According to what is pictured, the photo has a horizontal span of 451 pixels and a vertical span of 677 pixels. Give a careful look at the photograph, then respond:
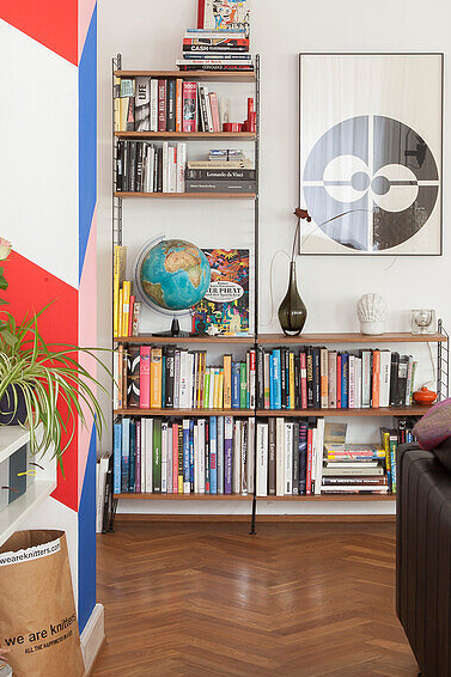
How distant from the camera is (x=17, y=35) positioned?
3.10 m

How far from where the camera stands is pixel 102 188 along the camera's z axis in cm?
487

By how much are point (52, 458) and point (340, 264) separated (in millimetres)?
2366

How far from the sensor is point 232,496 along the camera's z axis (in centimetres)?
497

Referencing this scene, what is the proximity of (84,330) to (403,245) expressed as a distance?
7.51 ft

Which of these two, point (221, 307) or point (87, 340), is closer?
point (87, 340)

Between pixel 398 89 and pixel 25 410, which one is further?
pixel 398 89

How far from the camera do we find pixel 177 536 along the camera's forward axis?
4.88 metres

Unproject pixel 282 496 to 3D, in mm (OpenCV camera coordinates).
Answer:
(268, 734, 4928)

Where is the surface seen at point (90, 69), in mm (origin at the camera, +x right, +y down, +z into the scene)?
(-433, -860, 3287)

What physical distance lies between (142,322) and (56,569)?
7.72 feet

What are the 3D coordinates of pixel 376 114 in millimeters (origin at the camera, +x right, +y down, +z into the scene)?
(744, -1106, 5075)

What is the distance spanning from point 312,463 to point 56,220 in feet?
7.30

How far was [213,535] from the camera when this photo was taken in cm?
491

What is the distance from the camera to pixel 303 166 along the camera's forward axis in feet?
16.7

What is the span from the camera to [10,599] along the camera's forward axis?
277cm

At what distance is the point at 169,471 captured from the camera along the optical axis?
4.94 m

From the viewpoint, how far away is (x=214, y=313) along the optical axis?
5.04m

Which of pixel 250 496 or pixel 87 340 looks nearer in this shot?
pixel 87 340

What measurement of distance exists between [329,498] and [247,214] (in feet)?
4.65

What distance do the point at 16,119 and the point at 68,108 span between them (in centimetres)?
17
